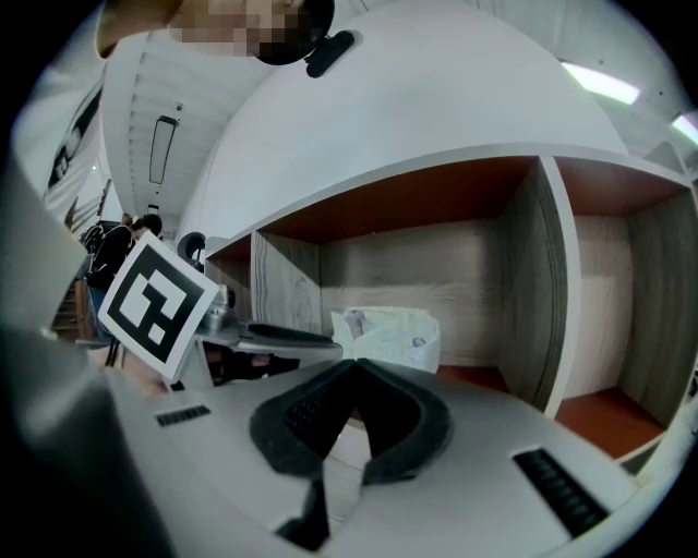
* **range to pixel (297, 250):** 26.6 centimeters
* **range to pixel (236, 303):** 42.6 centimeters
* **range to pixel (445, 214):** 17.4 centimeters
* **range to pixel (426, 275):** 21.7 centimeters
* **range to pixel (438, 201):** 14.3 centimeters
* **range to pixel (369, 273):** 26.2 centimeters
